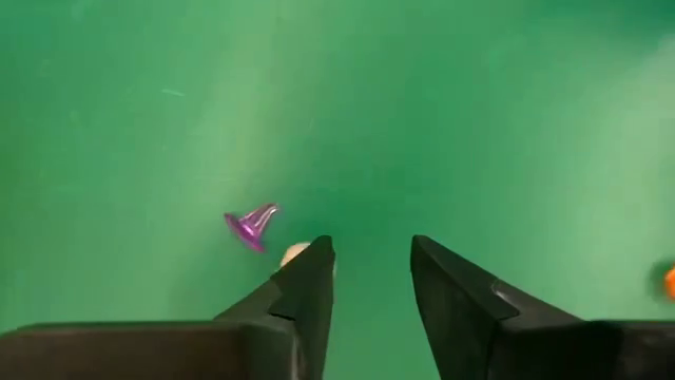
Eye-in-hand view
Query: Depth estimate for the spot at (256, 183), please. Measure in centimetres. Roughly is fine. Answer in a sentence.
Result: The camera's distance to the spot at (256, 183) comes out to 14 cm.
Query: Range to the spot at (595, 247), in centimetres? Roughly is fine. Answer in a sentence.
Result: The range from the camera to the spot at (595, 247) is 17 cm.
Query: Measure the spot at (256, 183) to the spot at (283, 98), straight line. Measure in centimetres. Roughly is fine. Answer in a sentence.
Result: In the real scene, the spot at (256, 183) and the spot at (283, 98) are separated by 4 cm, point to point.
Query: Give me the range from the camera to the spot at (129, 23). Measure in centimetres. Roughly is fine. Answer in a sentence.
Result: The distance between the lens and the spot at (129, 23) is 14 cm.
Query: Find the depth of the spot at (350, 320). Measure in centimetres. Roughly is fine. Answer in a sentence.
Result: From the look of it, the spot at (350, 320) is 14 cm from the camera.
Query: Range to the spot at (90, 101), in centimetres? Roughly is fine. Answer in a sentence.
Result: The spot at (90, 101) lies at roughly 13 cm from the camera.
